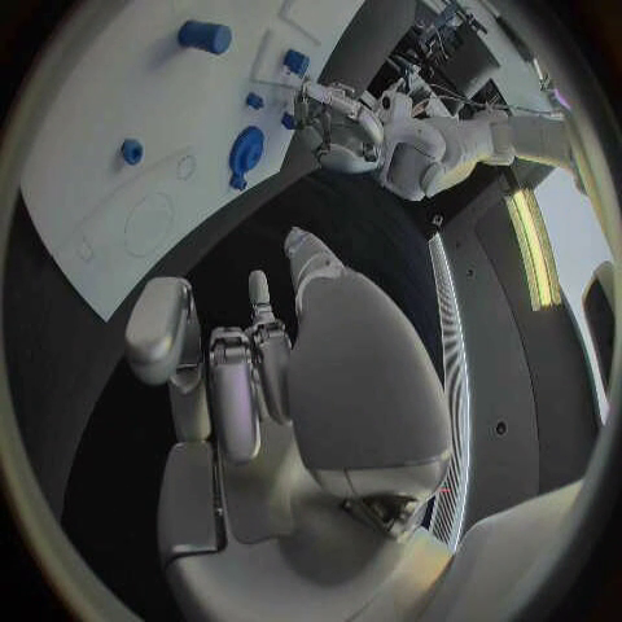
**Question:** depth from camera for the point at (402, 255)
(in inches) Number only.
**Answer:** 57.1

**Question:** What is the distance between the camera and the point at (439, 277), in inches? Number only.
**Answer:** 64.9

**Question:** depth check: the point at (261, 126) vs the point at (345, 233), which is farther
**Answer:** point at (345, 233)

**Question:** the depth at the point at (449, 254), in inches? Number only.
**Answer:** 68.5

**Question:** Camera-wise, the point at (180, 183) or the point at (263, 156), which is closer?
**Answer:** point at (180, 183)

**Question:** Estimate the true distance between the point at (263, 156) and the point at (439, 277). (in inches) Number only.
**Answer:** 84.2

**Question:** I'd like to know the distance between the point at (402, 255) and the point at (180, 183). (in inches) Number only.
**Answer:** 66.8

